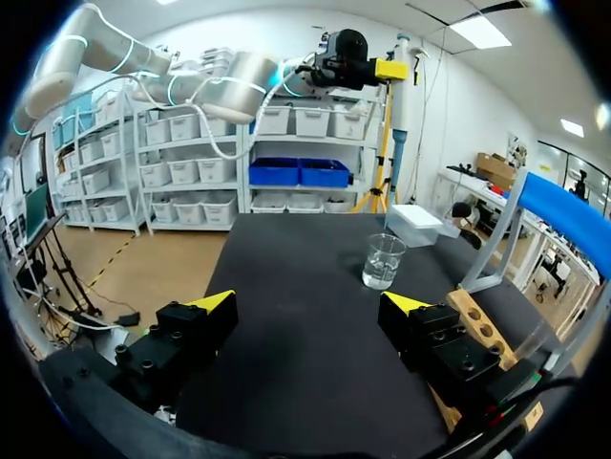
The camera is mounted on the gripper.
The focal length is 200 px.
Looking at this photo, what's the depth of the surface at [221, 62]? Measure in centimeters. 116.1
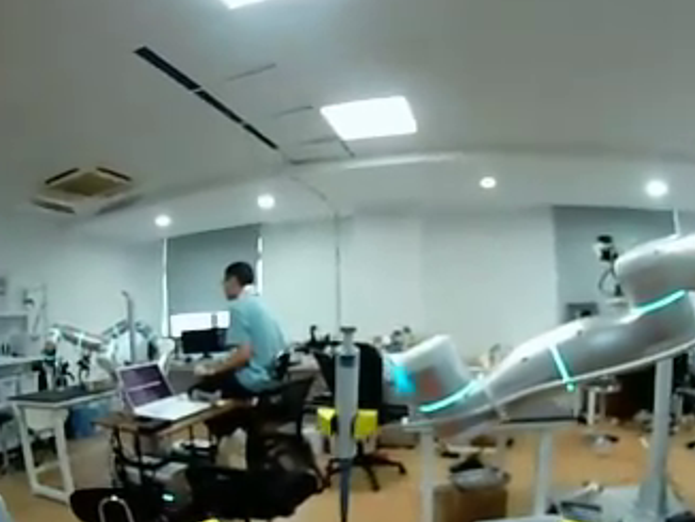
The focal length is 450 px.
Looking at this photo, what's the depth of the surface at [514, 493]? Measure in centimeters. 247.7
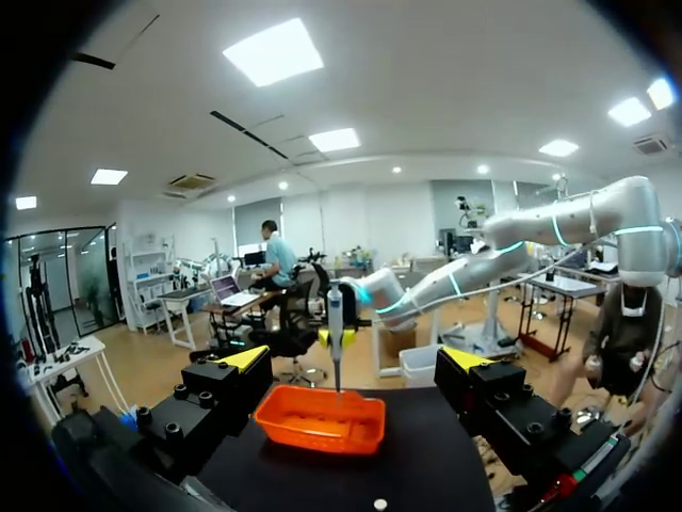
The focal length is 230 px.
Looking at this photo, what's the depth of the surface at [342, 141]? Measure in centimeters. 277.0
